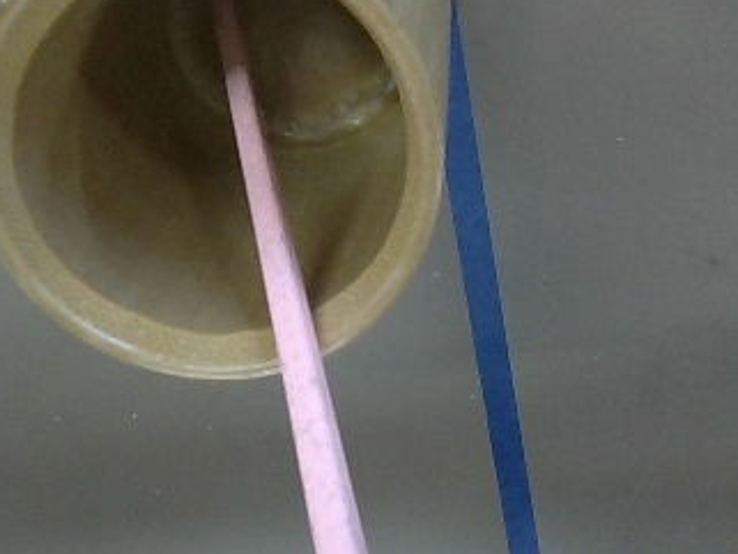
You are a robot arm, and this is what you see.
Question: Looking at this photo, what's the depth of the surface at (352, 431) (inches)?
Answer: about 13.7 inches

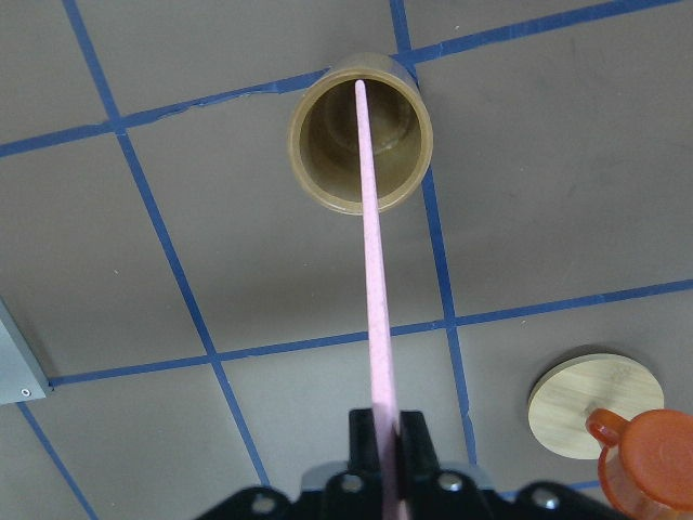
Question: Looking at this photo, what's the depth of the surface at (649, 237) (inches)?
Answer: about 16.7 inches

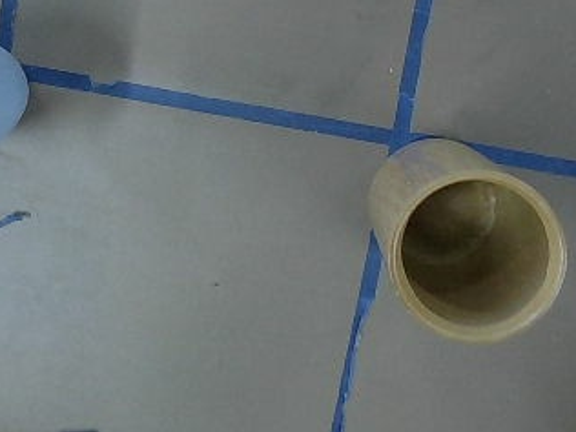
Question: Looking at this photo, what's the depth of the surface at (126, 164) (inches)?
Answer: about 20.3 inches

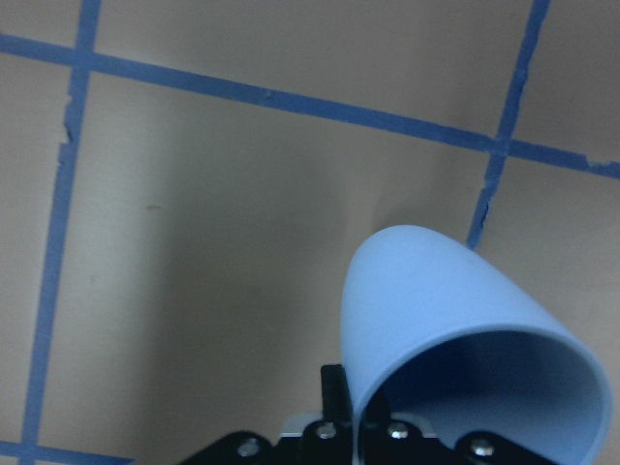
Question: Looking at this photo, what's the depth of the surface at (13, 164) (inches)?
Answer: about 9.7 inches

